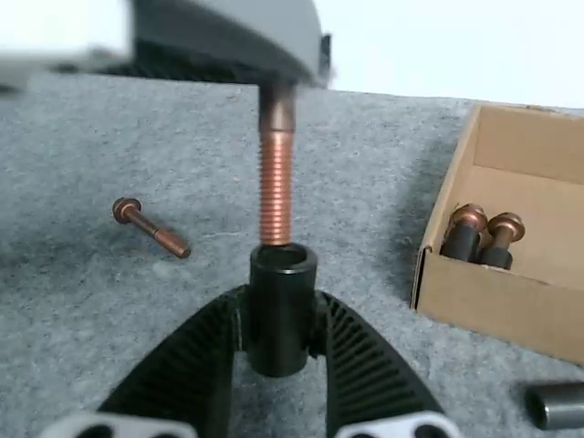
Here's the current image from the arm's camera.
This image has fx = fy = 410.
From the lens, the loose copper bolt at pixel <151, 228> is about 0.268 meters away.
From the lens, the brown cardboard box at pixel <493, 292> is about 0.185 meters away.
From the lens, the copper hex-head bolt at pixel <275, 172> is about 0.112 meters away.
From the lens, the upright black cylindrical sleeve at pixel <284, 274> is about 0.107 meters away.
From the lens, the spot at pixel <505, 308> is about 0.188 meters away.
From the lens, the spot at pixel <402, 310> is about 0.219 meters away.
